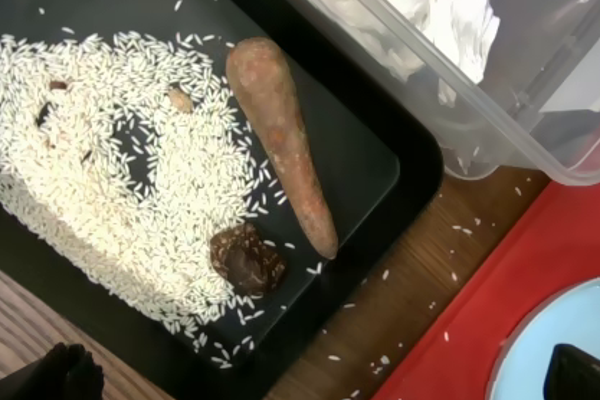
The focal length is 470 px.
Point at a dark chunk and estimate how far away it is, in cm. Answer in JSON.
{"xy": [246, 261], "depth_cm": 24.5}
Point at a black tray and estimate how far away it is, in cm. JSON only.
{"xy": [374, 150], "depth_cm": 27.7}
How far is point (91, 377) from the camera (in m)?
0.094
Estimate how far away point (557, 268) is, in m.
0.301
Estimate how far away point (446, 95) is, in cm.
26.3
